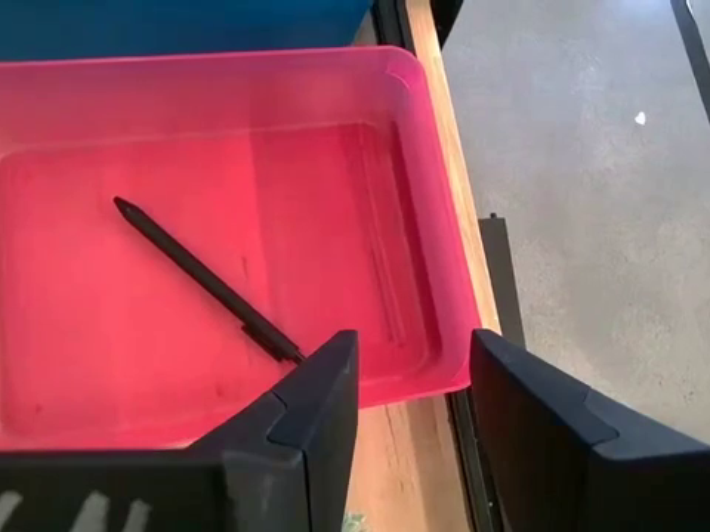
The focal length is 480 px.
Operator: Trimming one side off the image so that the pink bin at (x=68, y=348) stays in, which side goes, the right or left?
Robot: right
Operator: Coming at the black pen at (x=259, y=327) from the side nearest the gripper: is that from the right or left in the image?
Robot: right
